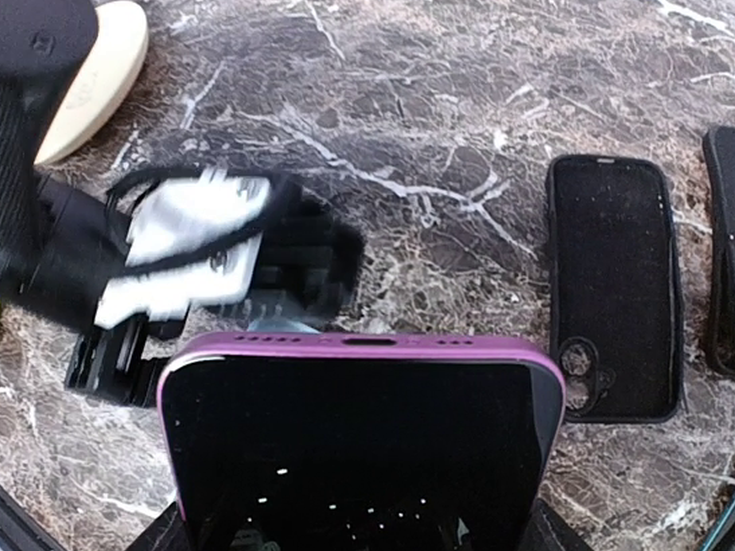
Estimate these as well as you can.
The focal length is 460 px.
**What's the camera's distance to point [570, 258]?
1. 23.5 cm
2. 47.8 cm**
1

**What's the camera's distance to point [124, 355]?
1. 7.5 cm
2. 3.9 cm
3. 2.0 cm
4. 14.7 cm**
4

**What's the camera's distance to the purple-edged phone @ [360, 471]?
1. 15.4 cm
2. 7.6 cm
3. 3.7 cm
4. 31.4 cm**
2

